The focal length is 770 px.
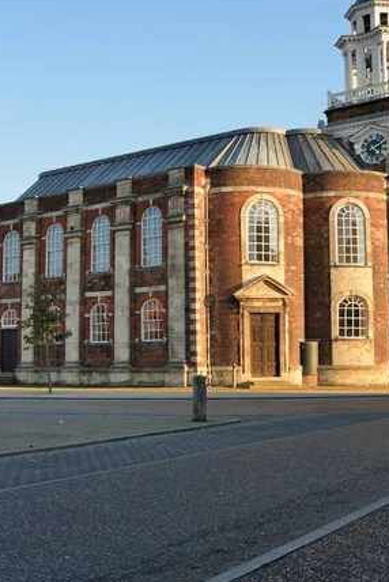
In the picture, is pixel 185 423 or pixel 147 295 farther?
pixel 147 295

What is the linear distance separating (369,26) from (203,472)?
36268 millimetres

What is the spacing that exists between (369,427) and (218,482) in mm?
7166

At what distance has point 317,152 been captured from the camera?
37.7m

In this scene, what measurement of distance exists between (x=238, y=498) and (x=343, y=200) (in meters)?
29.2

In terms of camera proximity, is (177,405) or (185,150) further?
(185,150)

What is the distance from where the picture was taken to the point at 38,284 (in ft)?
112

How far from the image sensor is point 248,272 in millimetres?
34828

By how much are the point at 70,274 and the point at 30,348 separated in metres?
4.60

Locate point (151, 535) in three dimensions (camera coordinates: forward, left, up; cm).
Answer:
(651, 36, -203)

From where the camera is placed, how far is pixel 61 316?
40.1 m

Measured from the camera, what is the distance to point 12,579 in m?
5.29

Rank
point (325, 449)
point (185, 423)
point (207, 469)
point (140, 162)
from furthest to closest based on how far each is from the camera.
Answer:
1. point (140, 162)
2. point (185, 423)
3. point (325, 449)
4. point (207, 469)

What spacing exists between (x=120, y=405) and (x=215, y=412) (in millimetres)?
3905

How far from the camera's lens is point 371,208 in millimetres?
36070

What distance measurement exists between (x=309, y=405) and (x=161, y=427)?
8.27 m

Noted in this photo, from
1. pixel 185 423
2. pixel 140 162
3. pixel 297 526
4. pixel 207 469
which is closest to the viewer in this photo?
pixel 297 526

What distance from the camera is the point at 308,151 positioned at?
37873mm

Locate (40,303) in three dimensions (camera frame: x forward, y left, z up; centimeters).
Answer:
(3256, 648, -54)

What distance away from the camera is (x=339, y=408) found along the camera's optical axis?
70.9ft

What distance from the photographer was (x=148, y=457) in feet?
38.1

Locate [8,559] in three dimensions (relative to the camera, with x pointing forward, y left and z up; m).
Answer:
(5.82, 1.38, -1.99)

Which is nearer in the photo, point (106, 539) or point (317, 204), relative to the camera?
point (106, 539)
